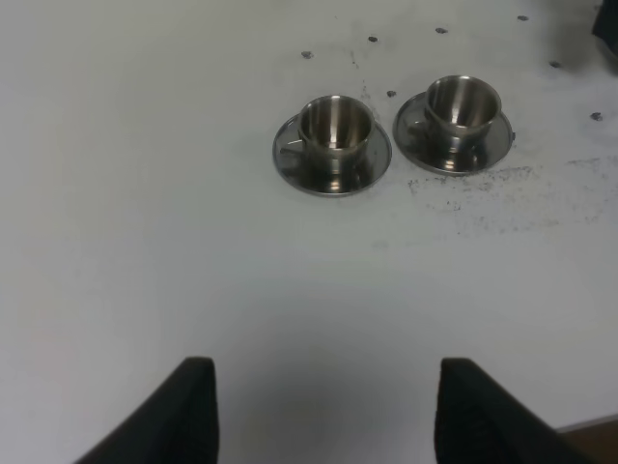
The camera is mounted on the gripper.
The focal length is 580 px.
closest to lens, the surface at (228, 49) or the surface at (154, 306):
the surface at (154, 306)
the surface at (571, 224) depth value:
368 mm
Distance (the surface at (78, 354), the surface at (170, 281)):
62 mm
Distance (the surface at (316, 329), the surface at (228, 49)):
249 mm
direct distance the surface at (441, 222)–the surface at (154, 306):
181 mm
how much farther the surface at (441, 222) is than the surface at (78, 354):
49 mm
